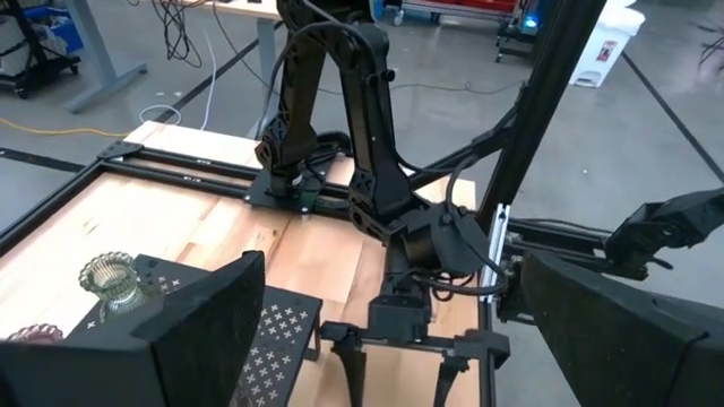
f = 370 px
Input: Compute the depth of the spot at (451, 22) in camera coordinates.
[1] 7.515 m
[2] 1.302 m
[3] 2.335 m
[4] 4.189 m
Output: 4
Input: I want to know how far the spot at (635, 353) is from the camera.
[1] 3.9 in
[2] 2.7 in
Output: 2
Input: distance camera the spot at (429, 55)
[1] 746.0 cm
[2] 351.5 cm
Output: 2
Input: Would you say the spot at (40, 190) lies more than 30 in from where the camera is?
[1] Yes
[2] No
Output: 1
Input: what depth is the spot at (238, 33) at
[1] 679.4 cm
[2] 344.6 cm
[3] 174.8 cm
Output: 2
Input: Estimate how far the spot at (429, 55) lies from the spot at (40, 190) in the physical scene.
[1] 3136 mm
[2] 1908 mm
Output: 1
